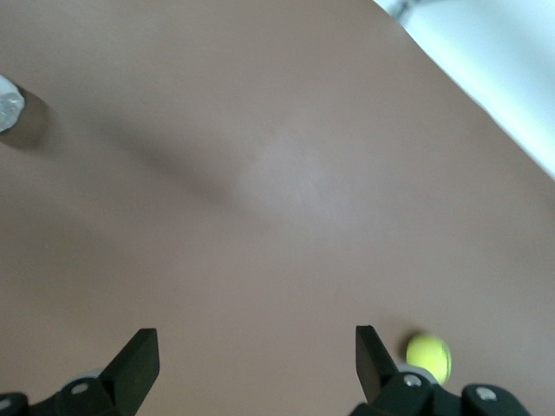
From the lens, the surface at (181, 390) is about 0.530 metres away.
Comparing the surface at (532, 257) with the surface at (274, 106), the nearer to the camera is the surface at (274, 106).
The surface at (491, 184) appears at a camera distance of 0.525 metres.
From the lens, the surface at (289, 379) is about 0.547 metres away.
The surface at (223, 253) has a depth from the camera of 0.500 metres.
